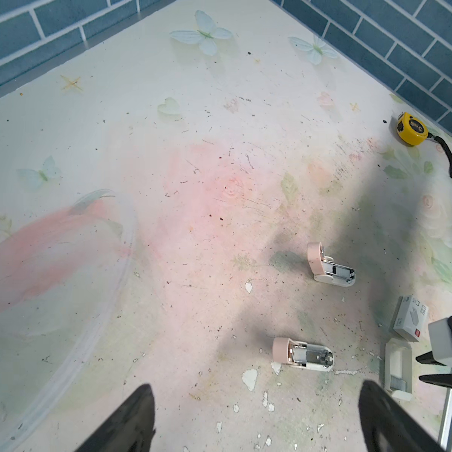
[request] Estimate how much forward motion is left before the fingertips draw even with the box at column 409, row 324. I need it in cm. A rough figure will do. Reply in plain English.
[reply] The approach-axis offset between the TCP and the box at column 409, row 324 is 21 cm.
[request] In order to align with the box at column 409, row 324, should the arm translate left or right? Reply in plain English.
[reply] Aligning the TCP with the box at column 409, row 324 requires a shift to the right.
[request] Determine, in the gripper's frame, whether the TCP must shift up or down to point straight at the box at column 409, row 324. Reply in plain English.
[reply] To aim directly at the box at column 409, row 324, the end effector must shift, in its own frame, down.
